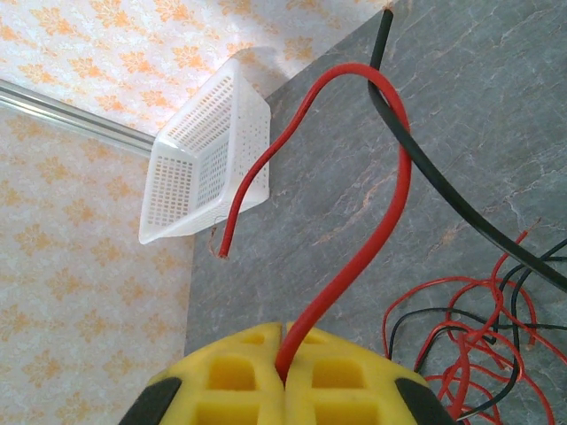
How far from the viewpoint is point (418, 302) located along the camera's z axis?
34.5 cm

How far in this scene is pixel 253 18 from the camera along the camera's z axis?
509 millimetres

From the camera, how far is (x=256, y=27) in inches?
20.67

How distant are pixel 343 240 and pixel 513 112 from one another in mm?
224

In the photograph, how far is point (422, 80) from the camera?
0.406 metres

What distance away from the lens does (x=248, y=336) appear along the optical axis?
8.1cm

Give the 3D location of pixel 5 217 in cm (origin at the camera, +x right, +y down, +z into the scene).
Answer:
(-49.4, 1.4, 60.2)

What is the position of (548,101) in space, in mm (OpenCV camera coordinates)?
(229, -95, 300)

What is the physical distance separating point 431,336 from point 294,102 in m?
0.422

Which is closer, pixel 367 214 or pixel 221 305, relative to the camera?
pixel 367 214

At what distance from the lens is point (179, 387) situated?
0.060m

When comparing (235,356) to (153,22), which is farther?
(153,22)

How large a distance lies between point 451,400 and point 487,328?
0.074 metres

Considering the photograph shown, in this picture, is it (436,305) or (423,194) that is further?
(423,194)

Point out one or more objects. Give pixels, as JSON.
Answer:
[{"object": "red cable", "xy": [390, 213]}]

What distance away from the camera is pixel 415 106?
0.404 meters

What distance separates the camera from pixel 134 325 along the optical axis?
69.7cm

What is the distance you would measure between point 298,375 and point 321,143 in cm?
47.1
